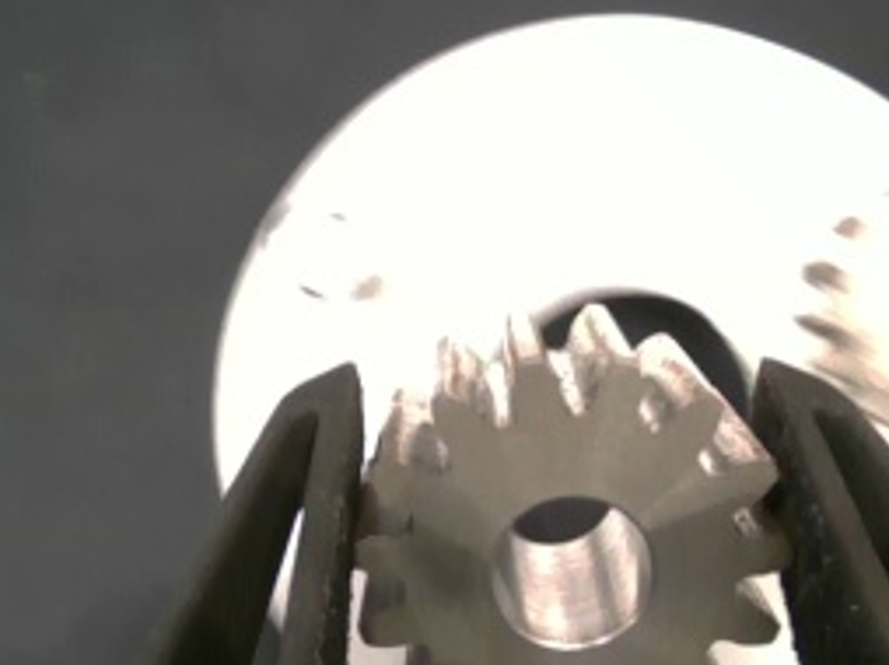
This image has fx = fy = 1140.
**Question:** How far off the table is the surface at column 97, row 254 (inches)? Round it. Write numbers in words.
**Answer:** zero inches

